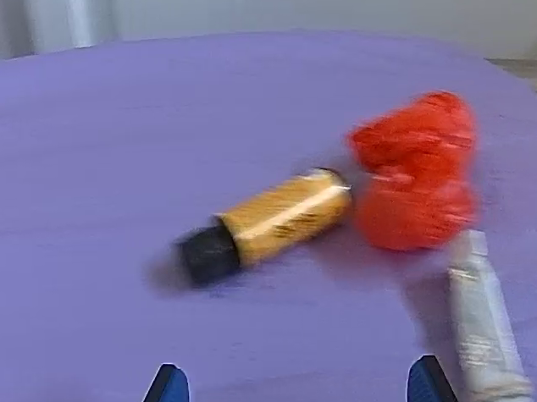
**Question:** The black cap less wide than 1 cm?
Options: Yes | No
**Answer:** No

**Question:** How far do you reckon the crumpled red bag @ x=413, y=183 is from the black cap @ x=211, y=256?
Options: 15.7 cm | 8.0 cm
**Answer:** 8.0 cm

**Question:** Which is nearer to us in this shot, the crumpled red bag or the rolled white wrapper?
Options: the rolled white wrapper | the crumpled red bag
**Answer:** the rolled white wrapper

